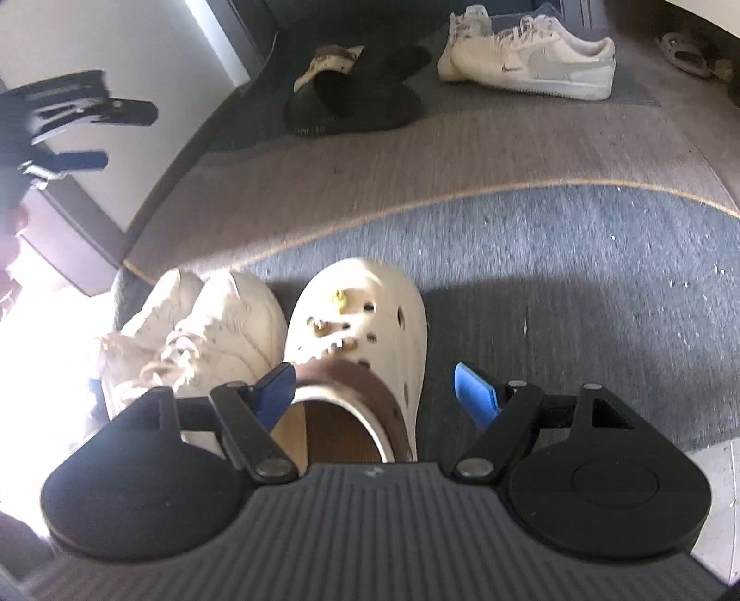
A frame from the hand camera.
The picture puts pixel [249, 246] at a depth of 17.3 in.
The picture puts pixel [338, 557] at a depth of 1.5 in.
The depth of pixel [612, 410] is 2.7 in.
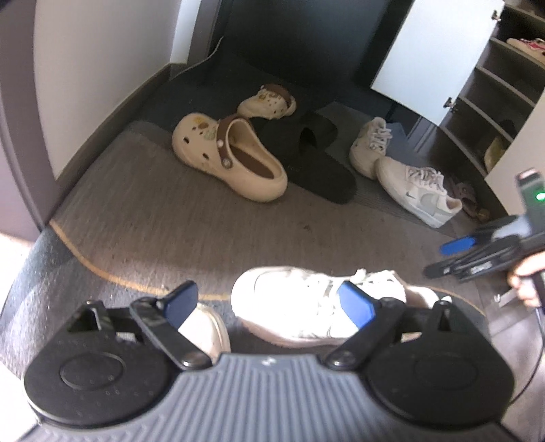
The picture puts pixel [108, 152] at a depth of 15.8 in.
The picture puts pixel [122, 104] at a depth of 18.1 in.
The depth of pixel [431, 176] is 21.7 in.
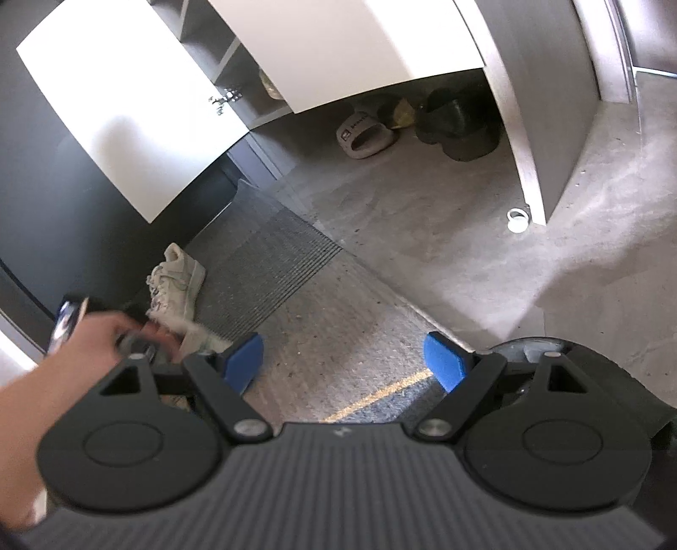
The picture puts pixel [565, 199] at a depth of 10.5 in.
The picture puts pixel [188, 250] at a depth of 36.6 in.
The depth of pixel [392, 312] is 12.0 in.
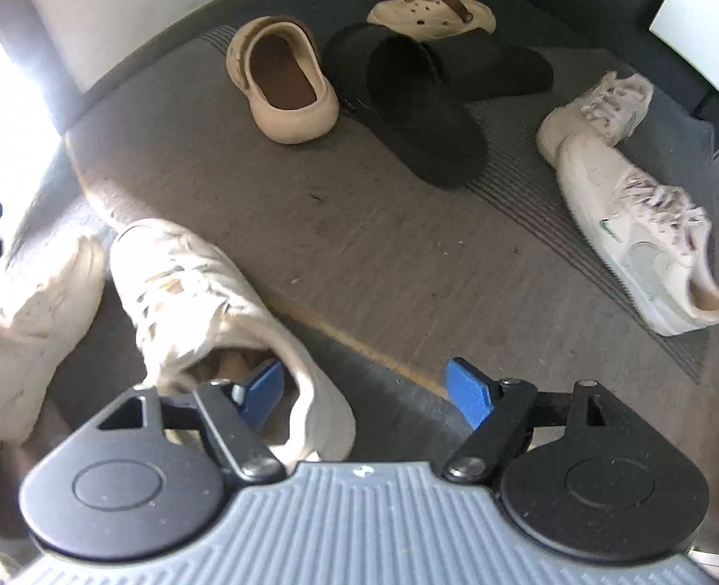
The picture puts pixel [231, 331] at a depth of 8.0 in.
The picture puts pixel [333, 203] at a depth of 13.8 in.
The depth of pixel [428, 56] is 13.2 in.
